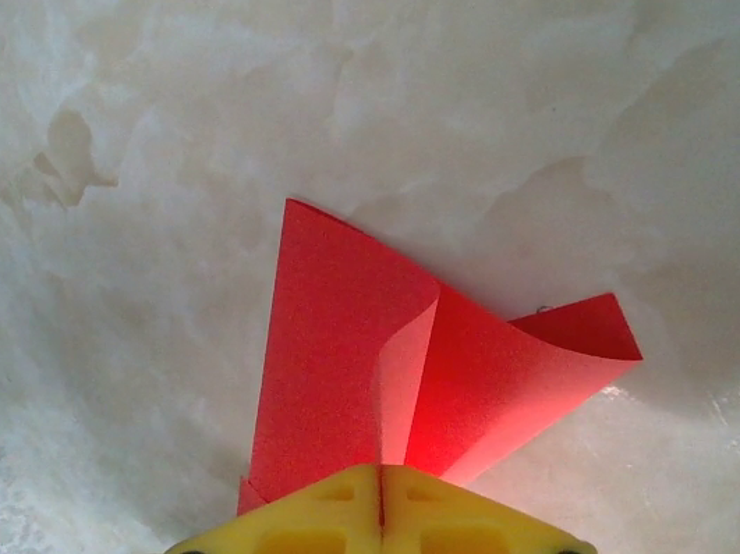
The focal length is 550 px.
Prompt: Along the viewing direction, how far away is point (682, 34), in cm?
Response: Approximately 7.8 cm.

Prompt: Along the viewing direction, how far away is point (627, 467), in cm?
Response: Approximately 10.5 cm.

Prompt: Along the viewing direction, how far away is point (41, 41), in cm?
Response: Approximately 16.3 cm.

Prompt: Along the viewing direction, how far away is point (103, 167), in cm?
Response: Approximately 16.7 cm.

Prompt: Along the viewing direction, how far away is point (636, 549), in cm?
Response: Approximately 11.0 cm.

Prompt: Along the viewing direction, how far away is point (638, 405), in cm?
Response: Approximately 10.0 cm.

